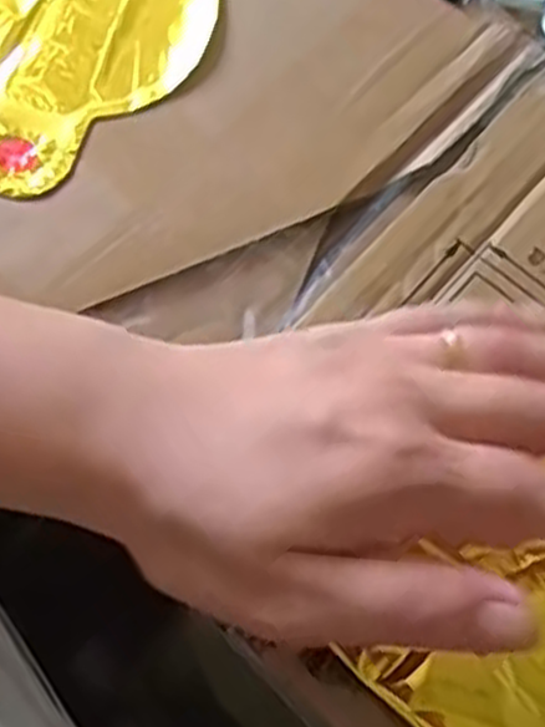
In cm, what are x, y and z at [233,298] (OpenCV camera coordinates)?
(-1.4, -2.3, 34.4)

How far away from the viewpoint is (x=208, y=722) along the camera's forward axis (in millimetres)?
1035

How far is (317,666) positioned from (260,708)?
480mm

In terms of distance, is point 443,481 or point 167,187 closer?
point 443,481

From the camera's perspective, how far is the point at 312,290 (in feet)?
1.15

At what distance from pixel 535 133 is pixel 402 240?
7.6 cm

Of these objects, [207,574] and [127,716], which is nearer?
[207,574]

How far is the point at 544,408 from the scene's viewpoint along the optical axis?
25.6 cm

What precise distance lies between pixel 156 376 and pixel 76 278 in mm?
97

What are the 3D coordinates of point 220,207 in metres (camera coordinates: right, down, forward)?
(-0.019, -0.057, 0.351)

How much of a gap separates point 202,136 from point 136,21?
0.06m

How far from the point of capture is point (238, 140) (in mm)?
364

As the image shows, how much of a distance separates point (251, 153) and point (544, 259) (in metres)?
0.11

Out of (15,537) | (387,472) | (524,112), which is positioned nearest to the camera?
(387,472)

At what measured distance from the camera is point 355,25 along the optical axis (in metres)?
0.39

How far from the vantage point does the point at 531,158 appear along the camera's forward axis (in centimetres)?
37.5

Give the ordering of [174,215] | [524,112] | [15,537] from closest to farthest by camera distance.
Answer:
[174,215] → [524,112] → [15,537]

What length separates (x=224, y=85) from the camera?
0.38 metres

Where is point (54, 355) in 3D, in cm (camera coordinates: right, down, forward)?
(-5.7, -0.2, 25.3)

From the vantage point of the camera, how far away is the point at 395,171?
368 millimetres

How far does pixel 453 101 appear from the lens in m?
0.38

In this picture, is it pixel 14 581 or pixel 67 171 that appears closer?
pixel 67 171

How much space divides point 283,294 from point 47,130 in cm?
10.8
